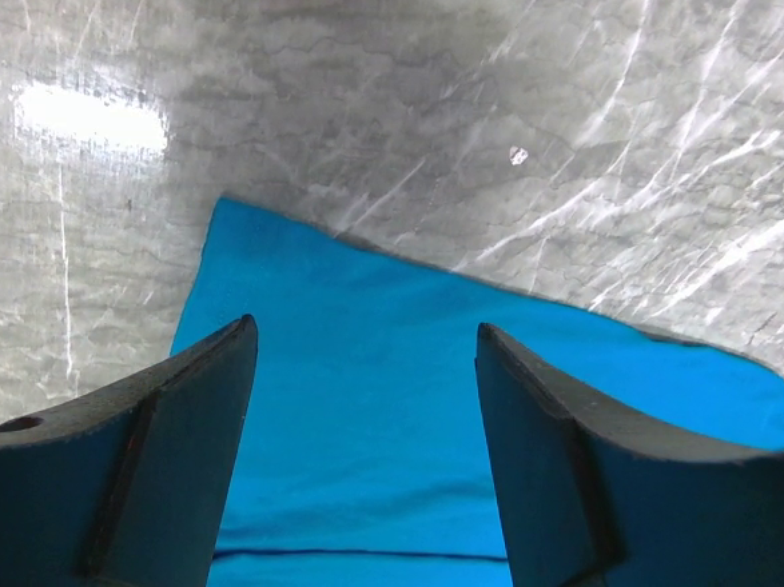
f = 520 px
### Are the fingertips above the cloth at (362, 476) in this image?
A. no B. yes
B.

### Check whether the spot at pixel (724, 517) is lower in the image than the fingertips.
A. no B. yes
B.

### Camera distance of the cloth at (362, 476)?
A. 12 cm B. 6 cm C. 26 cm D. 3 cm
C.

